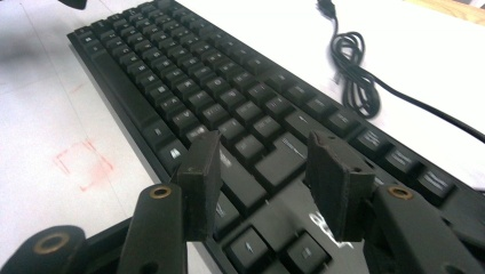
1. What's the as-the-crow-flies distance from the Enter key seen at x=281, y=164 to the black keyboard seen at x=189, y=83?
approximately 3.9 in
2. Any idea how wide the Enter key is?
approximately 0.8 in
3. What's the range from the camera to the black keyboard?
approximately 7.7 in
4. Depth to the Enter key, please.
approximately 5.7 in
